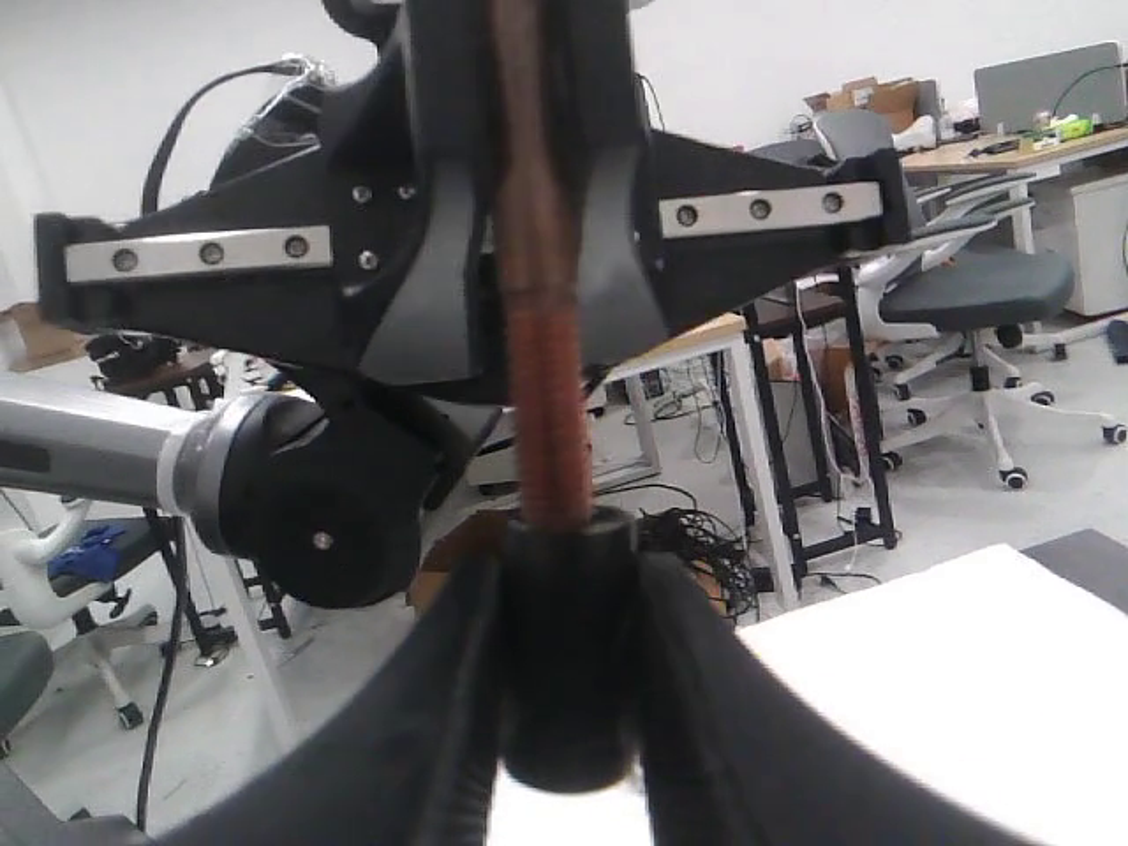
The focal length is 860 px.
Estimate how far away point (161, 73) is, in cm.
354.5
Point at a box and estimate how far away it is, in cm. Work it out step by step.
Location: (887, 97)
Opposite edges: (806, 101), (915, 106)
Size in pixels = √((915 - 806)² + (106 - 101)²) = 109 px
Physical size ≈ 53.6 cm
Depth = focal length · physical size / size in pixels = 860 · 53.6 / 109 = 422.9 cm
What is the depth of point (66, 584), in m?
2.264
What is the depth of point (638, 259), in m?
0.123
